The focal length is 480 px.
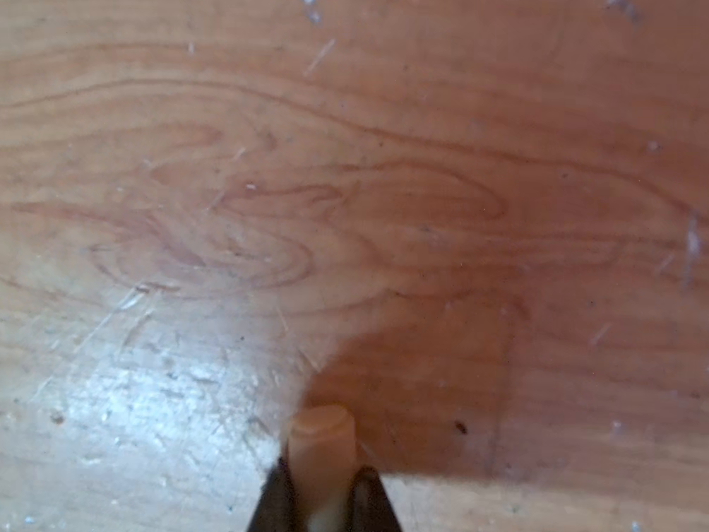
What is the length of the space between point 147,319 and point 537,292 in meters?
0.08

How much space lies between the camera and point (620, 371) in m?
0.10

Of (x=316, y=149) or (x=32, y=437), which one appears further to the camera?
(x=32, y=437)

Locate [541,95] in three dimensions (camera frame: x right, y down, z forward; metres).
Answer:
(0.032, -0.028, 0.083)

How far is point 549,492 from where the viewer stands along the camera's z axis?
0.11 meters

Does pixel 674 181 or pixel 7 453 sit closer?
pixel 674 181

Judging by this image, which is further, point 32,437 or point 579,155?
point 32,437

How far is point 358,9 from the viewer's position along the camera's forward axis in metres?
0.08

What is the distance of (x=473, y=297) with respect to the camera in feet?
0.31

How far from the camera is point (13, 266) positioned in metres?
0.10

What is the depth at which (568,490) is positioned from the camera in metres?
0.11

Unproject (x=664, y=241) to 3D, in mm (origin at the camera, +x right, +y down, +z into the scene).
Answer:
(55, -5, 90)

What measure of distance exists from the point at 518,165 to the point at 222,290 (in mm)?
61

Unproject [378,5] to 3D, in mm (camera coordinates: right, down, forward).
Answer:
(4, -43, 80)

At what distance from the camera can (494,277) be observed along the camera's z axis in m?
0.09

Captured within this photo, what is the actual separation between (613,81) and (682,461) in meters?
0.07

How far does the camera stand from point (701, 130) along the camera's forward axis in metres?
0.08

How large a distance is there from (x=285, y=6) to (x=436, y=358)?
2.72 inches

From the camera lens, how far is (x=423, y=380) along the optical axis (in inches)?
3.94

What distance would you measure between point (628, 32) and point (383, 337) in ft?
0.22
